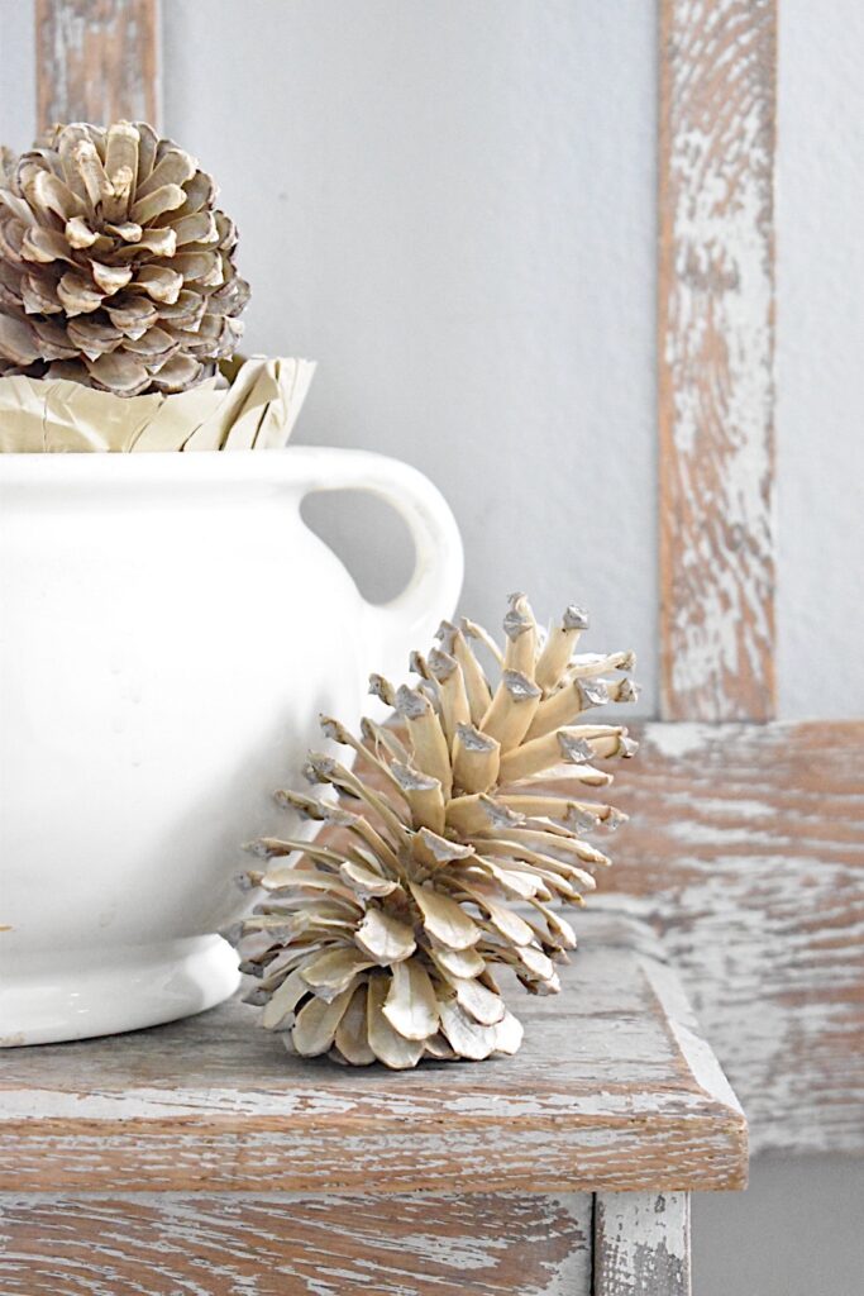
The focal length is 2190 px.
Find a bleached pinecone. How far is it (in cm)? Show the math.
Pixel: (440, 852)
Endpoints: (313, 1054), (585, 614)
Apparent span = sqrt((585 - 313)^2 + (1054 - 614)^2) = 517 px
Physical span ≈ 12.0 cm
Distance from the camera = focal length * physical span / apparent span = 2190 * 12.0 / 517 = 50.8 cm
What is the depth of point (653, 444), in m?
0.643
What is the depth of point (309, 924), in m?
0.500
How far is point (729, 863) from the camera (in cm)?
64.3
